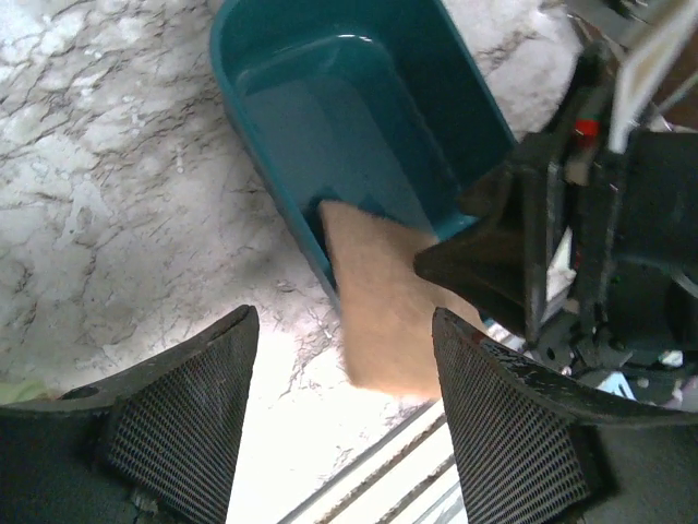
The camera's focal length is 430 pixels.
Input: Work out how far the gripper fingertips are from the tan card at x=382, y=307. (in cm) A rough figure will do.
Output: 9 cm
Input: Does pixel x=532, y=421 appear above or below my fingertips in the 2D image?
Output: below
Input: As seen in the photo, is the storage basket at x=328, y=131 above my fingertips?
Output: yes
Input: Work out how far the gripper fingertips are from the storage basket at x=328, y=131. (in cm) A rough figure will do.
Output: 20 cm
